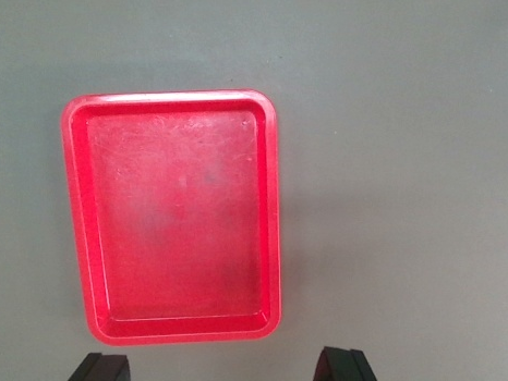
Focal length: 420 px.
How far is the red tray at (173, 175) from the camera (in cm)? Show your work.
Physical size ≈ 33.0 cm
Opposite edges: (167, 92), (176, 340)
Size in pixels = √((176 − 167)² + (340 − 92)²) = 248 px
Depth = focal length × physical size ÷ size in pixels = 420 × 33.0 ÷ 248 = 55.9 cm
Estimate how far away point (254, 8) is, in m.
0.516
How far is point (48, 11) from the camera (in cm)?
50.9
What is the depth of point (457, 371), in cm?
64.4
